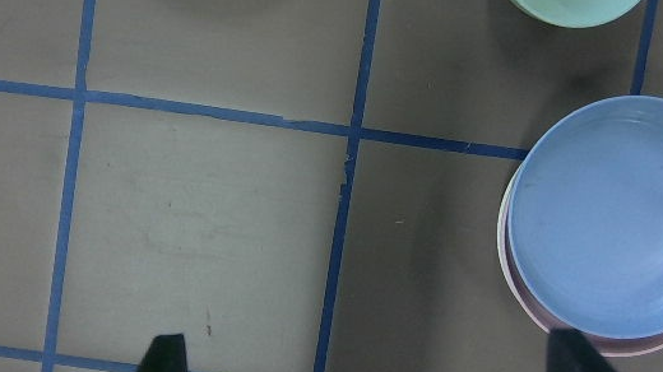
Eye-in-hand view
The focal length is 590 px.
The separation between the fingertips and the blue plate at [615, 219] measures 44.5 cm.
